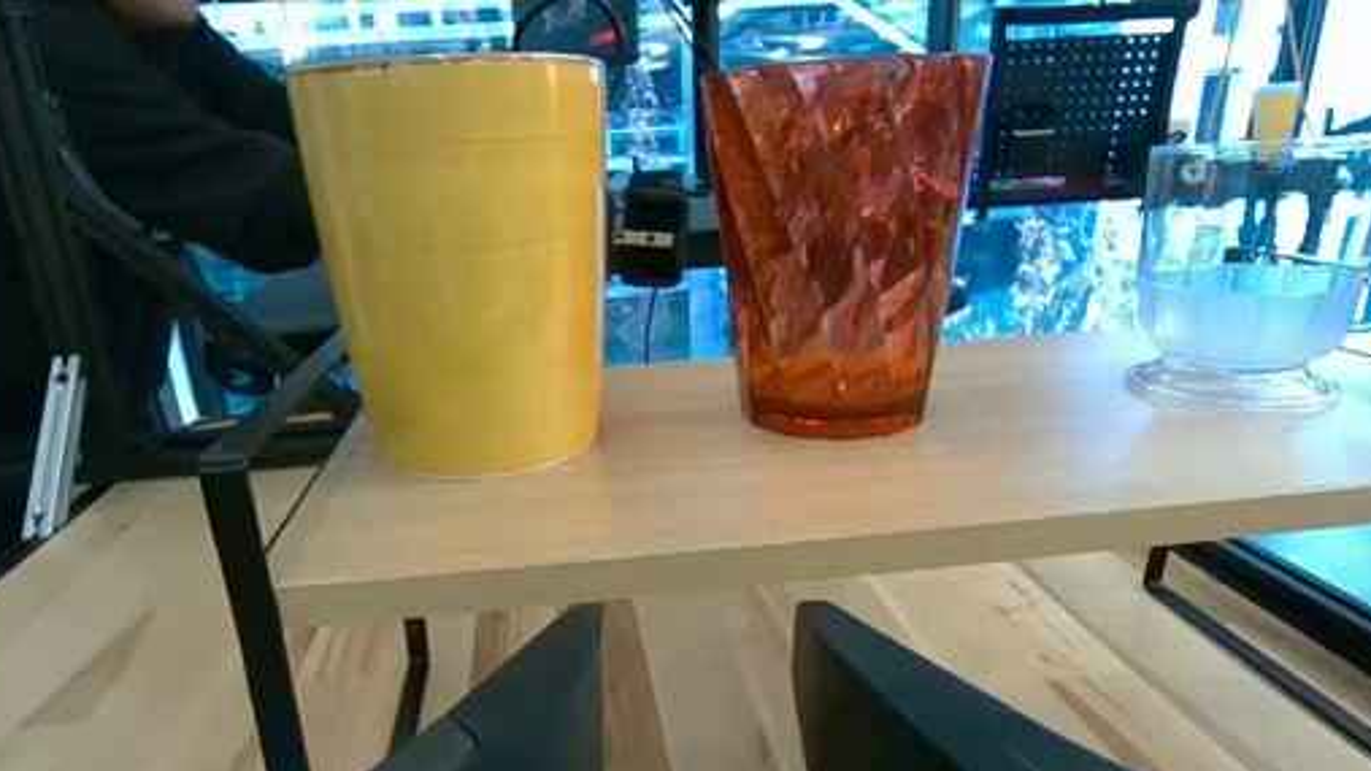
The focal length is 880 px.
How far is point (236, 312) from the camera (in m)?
0.746
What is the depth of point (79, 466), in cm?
73.4
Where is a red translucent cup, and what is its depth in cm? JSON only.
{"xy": [842, 136], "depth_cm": 25.8}
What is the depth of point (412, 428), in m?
0.272
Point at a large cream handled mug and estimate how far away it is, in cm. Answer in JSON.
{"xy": [452, 144], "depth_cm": 22.9}
